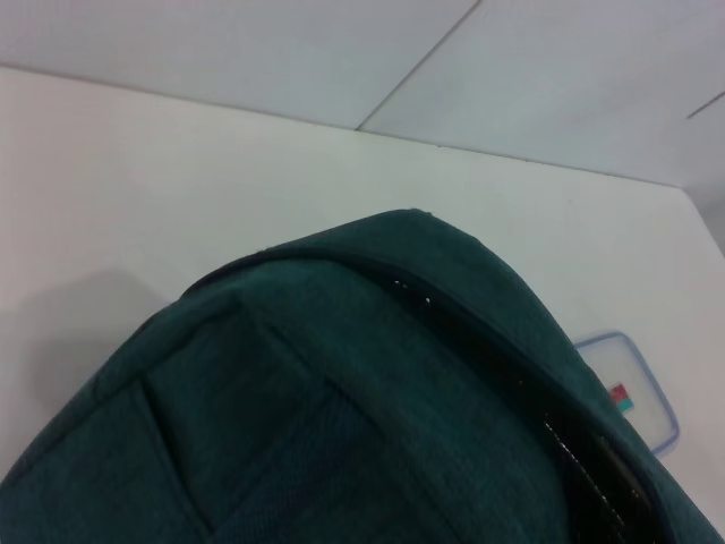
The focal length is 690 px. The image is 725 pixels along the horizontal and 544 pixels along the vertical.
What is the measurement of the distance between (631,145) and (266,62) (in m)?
0.453

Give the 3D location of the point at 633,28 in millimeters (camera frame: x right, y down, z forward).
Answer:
(207, -184, 520)

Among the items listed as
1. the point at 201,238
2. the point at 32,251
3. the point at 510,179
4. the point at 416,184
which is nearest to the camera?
the point at 32,251

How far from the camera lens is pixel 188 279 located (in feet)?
1.237

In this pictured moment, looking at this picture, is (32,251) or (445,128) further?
(445,128)

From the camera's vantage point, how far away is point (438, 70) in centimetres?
49.6

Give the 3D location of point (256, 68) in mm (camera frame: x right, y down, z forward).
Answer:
(-62, -129, 433)

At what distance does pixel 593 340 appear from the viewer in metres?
0.607

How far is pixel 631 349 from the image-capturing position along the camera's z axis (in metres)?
0.642

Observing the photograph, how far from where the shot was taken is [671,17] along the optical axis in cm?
52.0

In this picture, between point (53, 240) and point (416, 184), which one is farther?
point (416, 184)

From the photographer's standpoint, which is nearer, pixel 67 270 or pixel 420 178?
pixel 67 270

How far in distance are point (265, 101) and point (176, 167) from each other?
0.298ft

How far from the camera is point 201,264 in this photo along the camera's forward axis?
15.26 inches

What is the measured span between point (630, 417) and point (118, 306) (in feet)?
1.433

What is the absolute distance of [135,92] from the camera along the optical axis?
418 mm

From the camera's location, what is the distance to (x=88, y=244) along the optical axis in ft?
1.151

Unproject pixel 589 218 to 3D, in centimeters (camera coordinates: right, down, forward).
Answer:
(24.1, -5.9, 71.6)

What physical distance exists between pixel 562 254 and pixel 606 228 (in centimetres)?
11.1

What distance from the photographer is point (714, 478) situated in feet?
2.038

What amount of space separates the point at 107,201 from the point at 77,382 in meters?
0.104

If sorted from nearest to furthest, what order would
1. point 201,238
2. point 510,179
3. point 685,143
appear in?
point 201,238 < point 510,179 < point 685,143

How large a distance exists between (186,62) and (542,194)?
0.390m
